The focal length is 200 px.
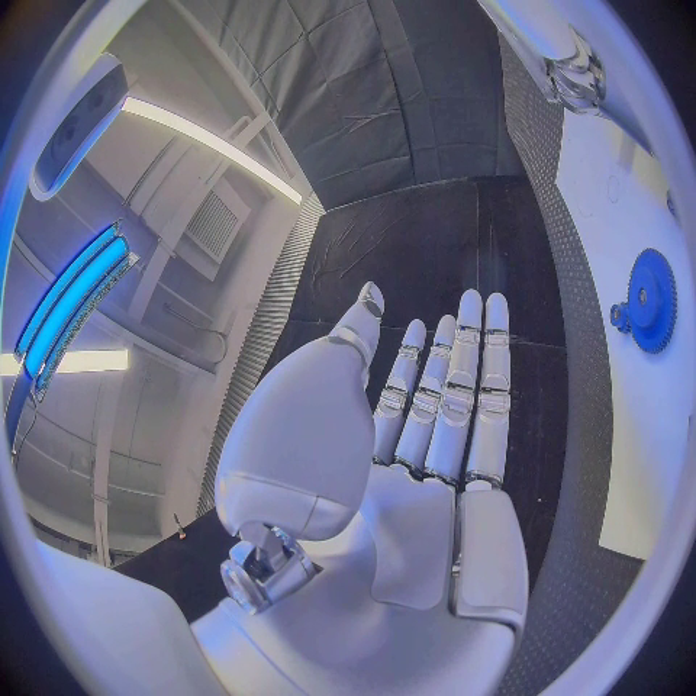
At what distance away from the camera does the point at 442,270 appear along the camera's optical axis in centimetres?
76.4

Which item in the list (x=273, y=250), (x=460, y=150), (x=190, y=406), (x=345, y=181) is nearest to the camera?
(x=460, y=150)

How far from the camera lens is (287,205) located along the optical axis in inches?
82.60

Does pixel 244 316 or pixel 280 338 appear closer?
pixel 280 338

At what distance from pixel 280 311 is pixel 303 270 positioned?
0.325 metres

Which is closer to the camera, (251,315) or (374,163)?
(374,163)

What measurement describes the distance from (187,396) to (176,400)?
5.08 inches

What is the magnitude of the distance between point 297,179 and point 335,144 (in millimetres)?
1205

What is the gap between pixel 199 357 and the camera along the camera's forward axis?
1.609 metres

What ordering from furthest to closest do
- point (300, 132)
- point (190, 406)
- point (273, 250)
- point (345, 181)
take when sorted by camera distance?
point (273, 250)
point (190, 406)
point (345, 181)
point (300, 132)

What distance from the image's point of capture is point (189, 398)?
1501 mm

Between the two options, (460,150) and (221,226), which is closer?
(460,150)

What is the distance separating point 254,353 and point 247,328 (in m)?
0.396

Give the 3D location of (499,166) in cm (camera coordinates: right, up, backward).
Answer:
(80.1, 79.4, -69.0)

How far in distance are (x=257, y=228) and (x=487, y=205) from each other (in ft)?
7.288

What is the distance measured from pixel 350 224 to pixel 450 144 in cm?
75.0

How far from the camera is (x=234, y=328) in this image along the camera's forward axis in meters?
1.751

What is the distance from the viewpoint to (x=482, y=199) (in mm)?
743

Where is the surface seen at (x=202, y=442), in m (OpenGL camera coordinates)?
(-1.428, -0.714, -1.501)

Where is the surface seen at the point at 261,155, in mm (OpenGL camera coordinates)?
(-1121, 1975, -1874)

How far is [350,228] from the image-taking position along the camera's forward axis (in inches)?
48.08

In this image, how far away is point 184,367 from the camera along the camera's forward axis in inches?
59.20

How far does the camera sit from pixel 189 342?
156.1 centimetres
